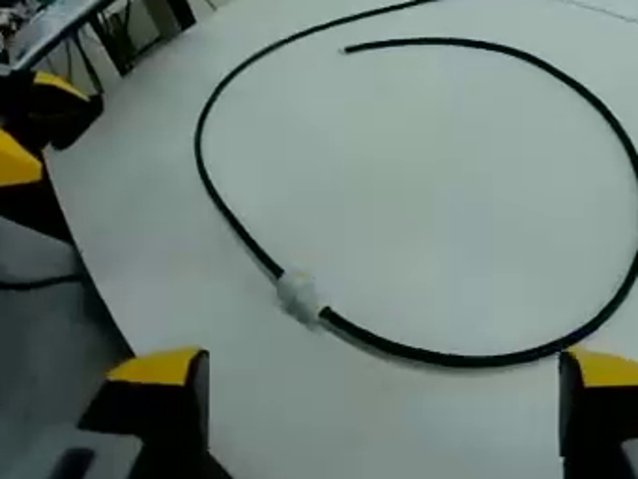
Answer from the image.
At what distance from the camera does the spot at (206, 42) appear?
51.4 centimeters.
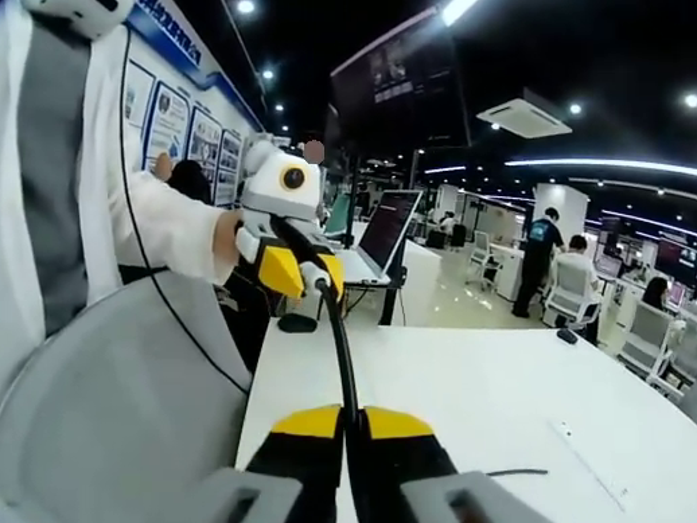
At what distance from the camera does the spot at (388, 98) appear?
71.3 centimeters.
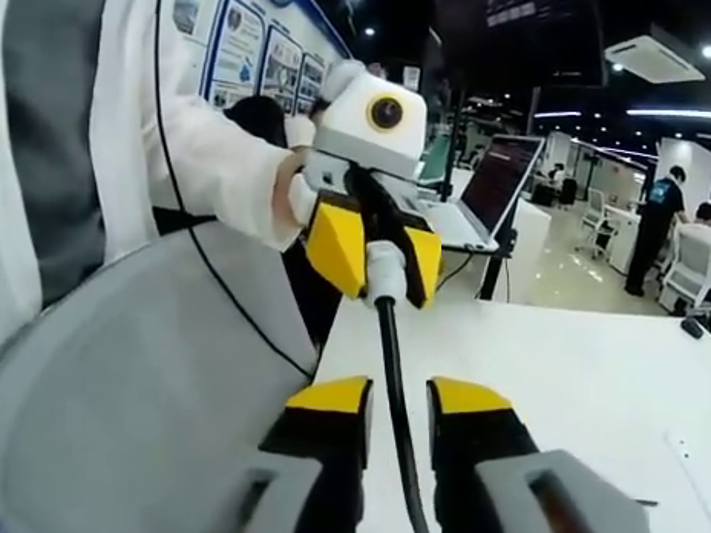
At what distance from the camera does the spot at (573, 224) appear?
430.6 centimeters.
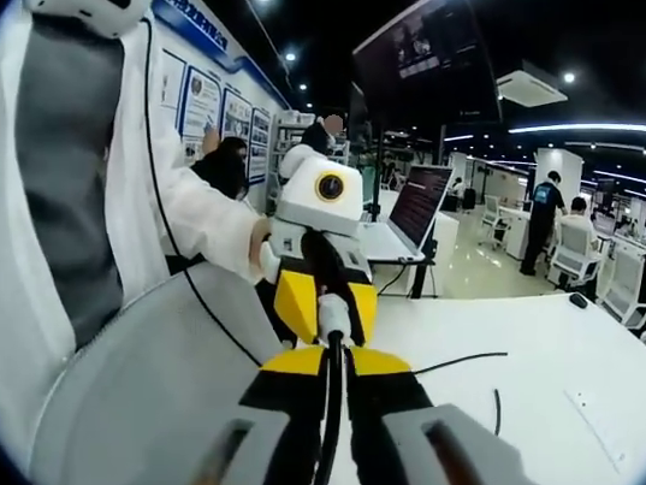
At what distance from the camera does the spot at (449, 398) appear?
34.9 centimeters.
